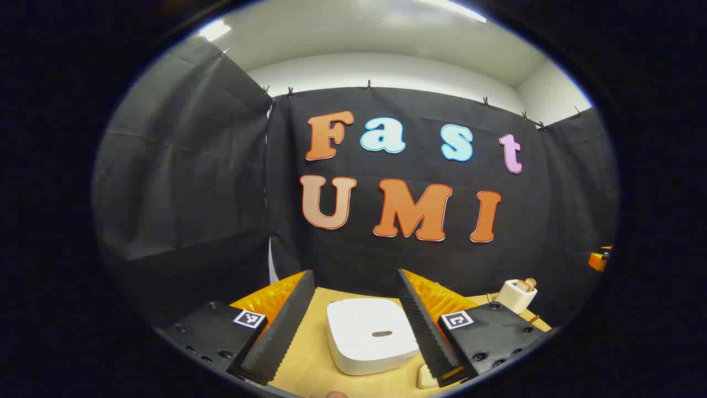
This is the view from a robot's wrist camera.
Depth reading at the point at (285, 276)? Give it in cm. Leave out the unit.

101

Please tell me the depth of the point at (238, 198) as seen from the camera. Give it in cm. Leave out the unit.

75

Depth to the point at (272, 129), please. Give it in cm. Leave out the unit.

99

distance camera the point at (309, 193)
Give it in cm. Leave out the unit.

95

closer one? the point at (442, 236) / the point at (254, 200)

point at (442, 236)

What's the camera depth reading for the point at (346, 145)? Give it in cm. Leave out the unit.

89

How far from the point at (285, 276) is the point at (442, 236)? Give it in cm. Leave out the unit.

99

